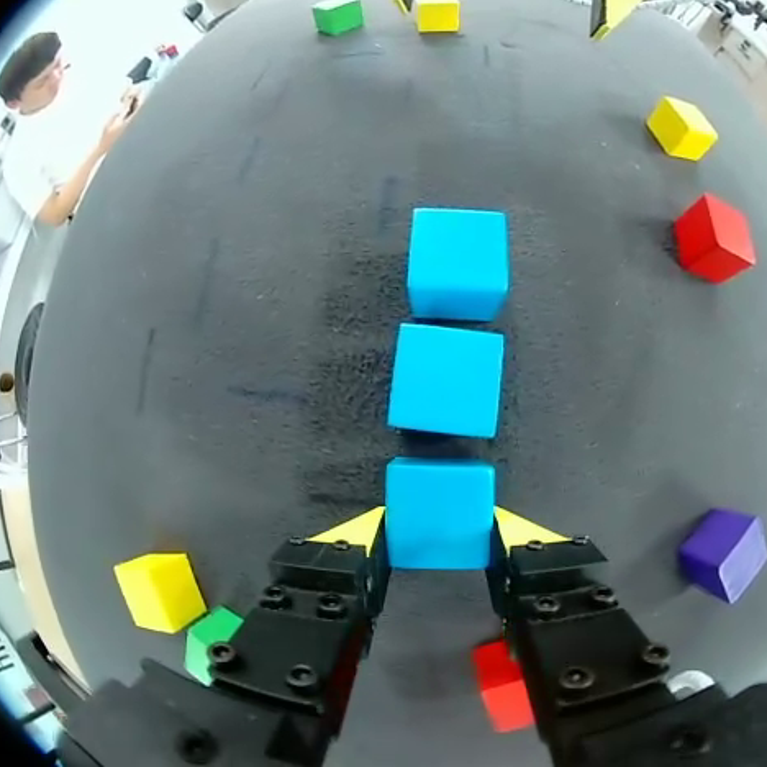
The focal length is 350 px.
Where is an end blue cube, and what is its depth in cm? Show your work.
Pixel: (438, 512)
Edge pixels: (385, 513), (494, 513)
Size in the image = 494 - 385 = 109 px
Physical size ≈ 2.9 cm
Distance from the camera = focal length · physical size / size in the image = 350 · 2.9 / 109 = 9.3 cm
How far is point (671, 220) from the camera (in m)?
0.137
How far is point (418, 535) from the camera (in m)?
0.087
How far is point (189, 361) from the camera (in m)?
0.125
